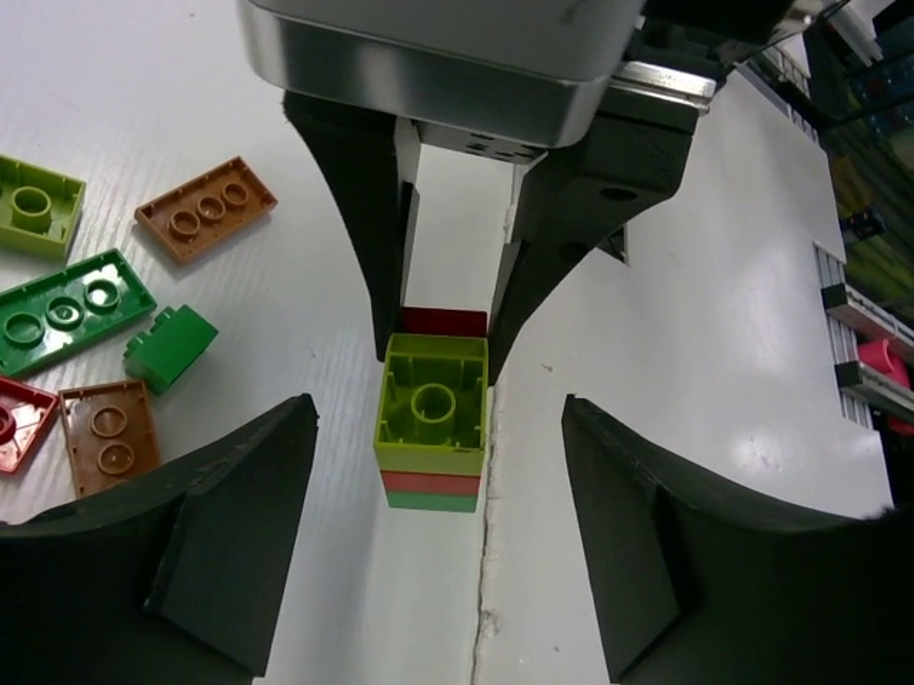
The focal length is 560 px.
Input: To move the green brick at column 430, row 431 onto the spot of the green lego at column 163, row 353 by the shortest path, which way does it go in the image, left or right?
Output: left
Input: If every pixel's x is replaced by image width minus x, does the green lego at column 163, row 353 then sit to the left or right of the green brick at column 430, row 431?
Output: right
